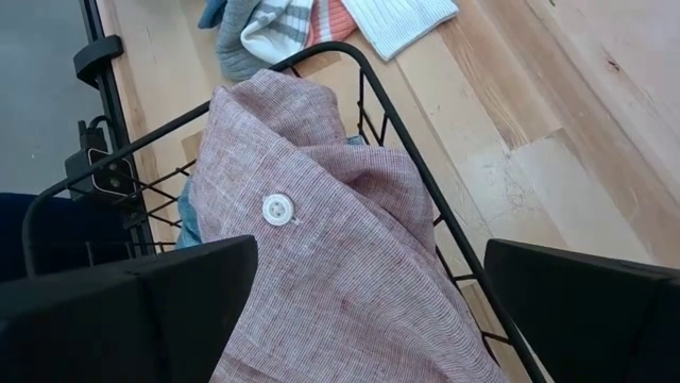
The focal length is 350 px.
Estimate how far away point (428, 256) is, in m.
0.17
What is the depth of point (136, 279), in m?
0.06
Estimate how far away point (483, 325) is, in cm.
25.7
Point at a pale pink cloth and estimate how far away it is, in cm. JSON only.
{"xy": [355, 317], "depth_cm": 15.0}
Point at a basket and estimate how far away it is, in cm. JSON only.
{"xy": [138, 246], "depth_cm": 32.3}
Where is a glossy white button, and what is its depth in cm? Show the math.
Location: (277, 205)
Opposite edges: (277, 194), (277, 225)
Apparent size = 225 - 194 = 31 px
Real size ≈ 1.3 cm
Distance from the camera = focal length · real size / apparent size = 350 · 1.3 / 31 = 14.7 cm
